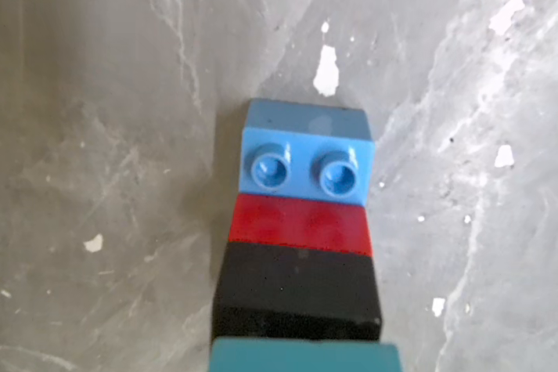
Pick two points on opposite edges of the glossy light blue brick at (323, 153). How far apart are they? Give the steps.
True size ≈ 3.1 cm
Endpoints: (242, 144), (373, 159)
Size in the image = sqrt((373 - 242)^2 + (159 - 144)^2) = 132 px
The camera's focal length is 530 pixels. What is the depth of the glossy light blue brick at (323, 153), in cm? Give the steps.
Distance = focal length * true size / size in the image = 530 * 3.1 / 132 = 12.4 cm
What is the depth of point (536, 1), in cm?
12.8
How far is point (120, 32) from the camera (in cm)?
13.4
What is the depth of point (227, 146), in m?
0.145
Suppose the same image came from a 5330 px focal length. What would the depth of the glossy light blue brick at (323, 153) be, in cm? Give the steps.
Distance = focal length * true size / size in the image = 5330 * 3.1 / 132 = 125.2 cm
